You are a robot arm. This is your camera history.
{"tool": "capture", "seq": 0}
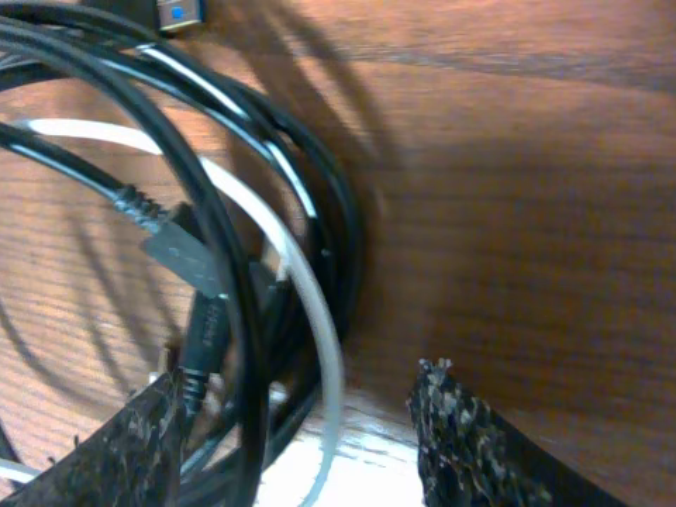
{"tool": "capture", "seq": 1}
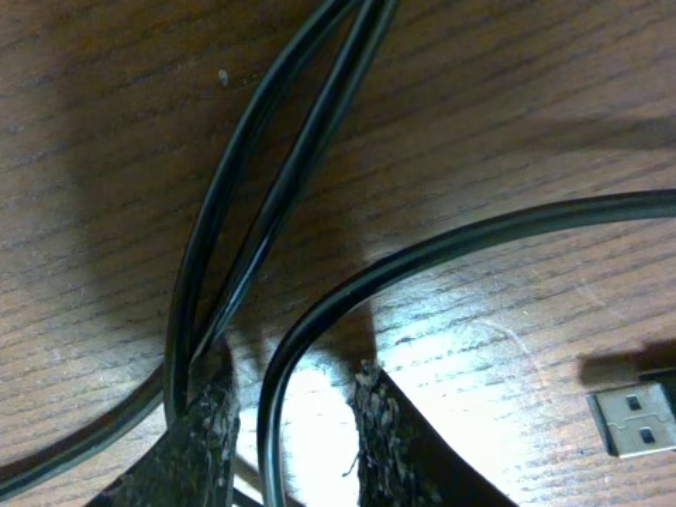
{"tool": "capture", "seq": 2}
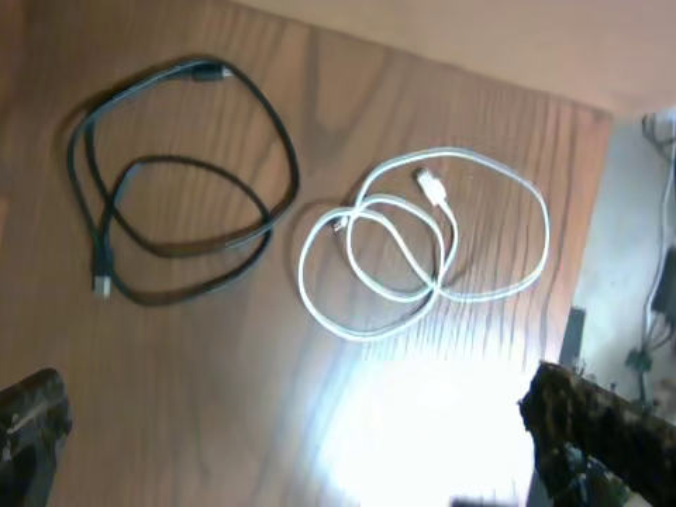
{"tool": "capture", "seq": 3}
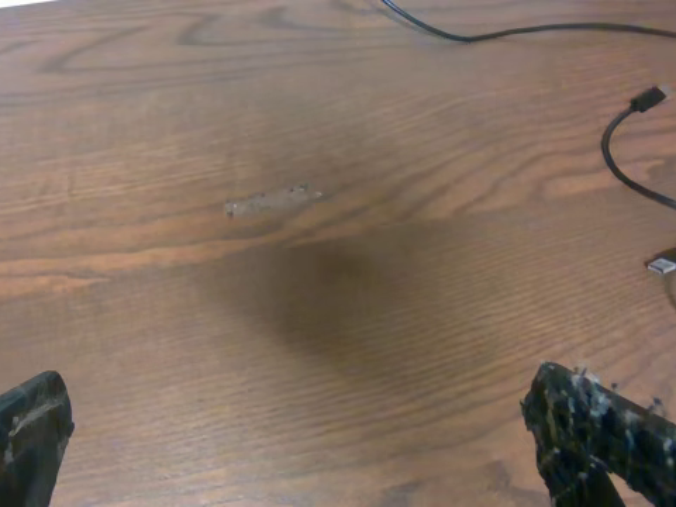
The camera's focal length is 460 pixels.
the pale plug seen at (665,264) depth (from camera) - 380 mm
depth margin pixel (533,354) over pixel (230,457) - 52 mm
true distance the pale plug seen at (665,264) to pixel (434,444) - 234 mm
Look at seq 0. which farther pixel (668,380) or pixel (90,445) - Pixel (668,380)
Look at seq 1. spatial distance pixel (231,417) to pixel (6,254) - 55 mm
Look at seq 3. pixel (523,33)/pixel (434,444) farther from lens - Pixel (523,33)
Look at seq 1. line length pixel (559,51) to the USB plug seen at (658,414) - 70 mm
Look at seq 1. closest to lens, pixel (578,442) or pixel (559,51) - Pixel (559,51)
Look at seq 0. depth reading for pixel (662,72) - 84 mm
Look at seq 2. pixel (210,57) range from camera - 325 mm
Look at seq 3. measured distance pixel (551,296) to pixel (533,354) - 50 mm
